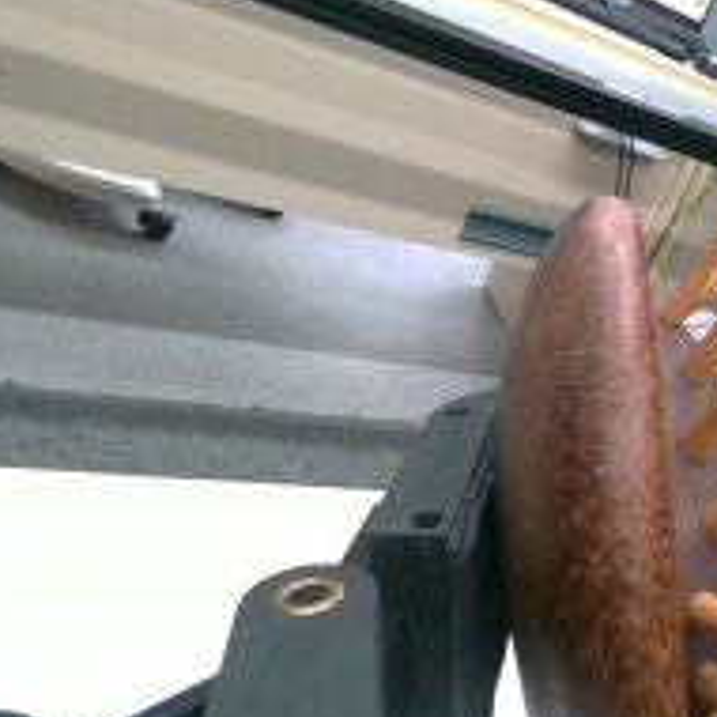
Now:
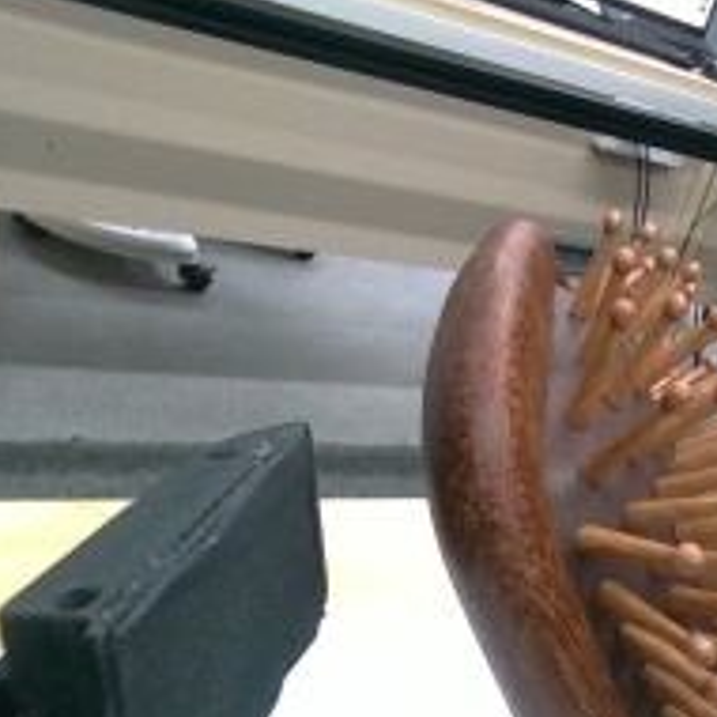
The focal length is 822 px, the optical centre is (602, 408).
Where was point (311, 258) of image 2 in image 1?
[279, 217]
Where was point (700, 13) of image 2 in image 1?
[698, 5]
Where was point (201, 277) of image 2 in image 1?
[162, 226]
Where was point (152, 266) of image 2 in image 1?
[111, 209]
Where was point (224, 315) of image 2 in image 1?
[182, 267]
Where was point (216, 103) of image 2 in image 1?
[188, 46]
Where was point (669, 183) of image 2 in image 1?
[652, 175]
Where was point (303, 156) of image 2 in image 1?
[276, 111]
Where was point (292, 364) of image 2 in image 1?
[250, 324]
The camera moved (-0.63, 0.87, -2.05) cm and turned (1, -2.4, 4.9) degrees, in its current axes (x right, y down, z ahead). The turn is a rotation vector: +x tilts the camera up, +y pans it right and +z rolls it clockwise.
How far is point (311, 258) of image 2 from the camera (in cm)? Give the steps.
Same point in image 1: (279, 217)
Lens distortion: small
Without the rotation = (279, 217) rotated by (-1, 2.4, -4.9) degrees = (305, 261)
Shift in x = 305 − 311 = -6 px, too small to triangulate
Estimated depth ≈ 198.6 cm
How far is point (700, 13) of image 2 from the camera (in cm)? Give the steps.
Same point in image 1: (698, 5)
Lens distortion: small
Without the rotation = (698, 5) rotated by (-1, 2.4, -4.9) degrees = (698, 13)
Shift in x = 698 − 700 = -2 px, too small to triangulate
Estimated depth ≈ 163.9 cm
